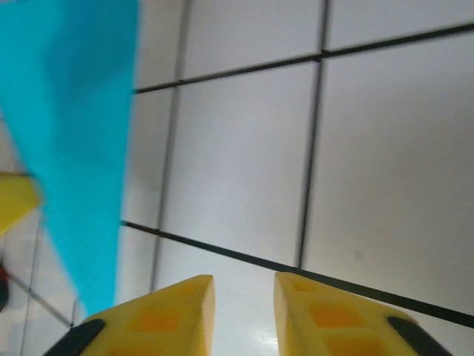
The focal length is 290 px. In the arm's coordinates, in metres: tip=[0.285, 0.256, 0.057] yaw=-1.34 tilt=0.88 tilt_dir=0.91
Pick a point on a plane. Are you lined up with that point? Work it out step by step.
Plane: at (74, 133)
Spot straight below the gripper: (306, 272)
Error right in the image ≈ -0.081 m
Error up in the image ≈ 0.065 m
Image right, in the arm's axes = (cos(yaw), sin(yaw)) = (cos(-1.34), sin(-1.34)) = (0.229, -0.973)
Image up, in the arm's axes = (-sin(yaw), cos(yaw)) = (0.973, 0.229)
Move = error right · image right + error up · image up = -0.081 · (0.229, -0.973) + 0.065 · (0.973, 0.229) = (0.045, 0.094) m
Target = tip + move = (0.285, 0.256) + (0.045, 0.094) = (0.330, 0.350) m
Distance to move = √(0.045² + 0.094²) = 0.104 m
Lined up (within 0.02 m)? 0.104 ≥ 0.02, so no
